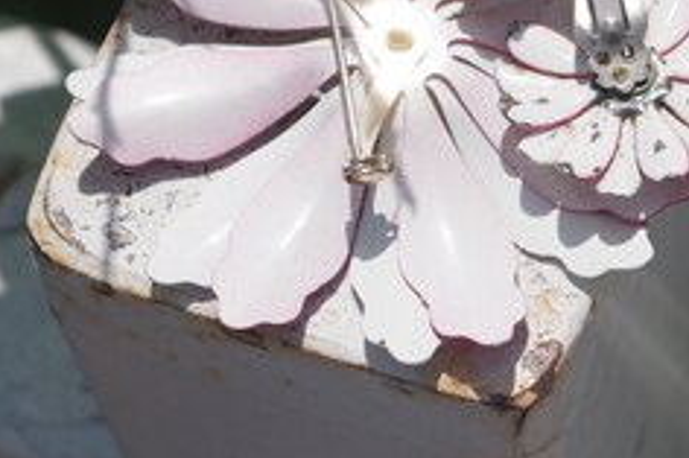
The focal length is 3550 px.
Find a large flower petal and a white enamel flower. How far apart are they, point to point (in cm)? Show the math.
Large flower petal: pixel (194, 97), depth ~ 38.6 cm
White enamel flower: pixel (299, 115), depth ~ 39.4 cm
Gap across the image ~ 1.1 cm
Depth gap = 39.4 - 38.6 = 0.8 cm
Straight-line distance = sqrt(gap across the image**2 + depth gap**2) = sqrt(1.1**2 + 0.8**2) = 1.4 cm
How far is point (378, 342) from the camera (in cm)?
37.0
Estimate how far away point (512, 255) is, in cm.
37.7
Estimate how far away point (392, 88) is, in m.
0.388
